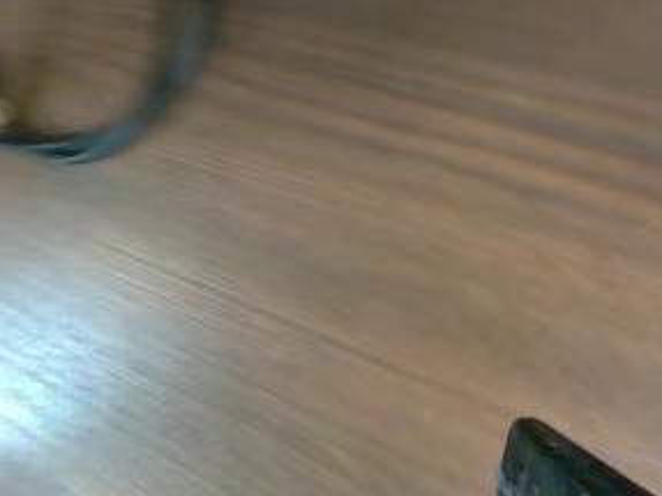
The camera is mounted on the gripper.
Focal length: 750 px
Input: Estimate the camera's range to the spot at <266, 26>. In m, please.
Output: 0.282 m.
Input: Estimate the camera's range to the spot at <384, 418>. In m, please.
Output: 0.261 m.
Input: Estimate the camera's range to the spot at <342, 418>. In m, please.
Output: 0.267 m.
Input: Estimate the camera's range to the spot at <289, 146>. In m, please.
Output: 0.277 m.
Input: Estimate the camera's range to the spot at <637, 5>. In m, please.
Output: 0.231 m.
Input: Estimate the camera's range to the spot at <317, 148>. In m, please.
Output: 0.272 m.
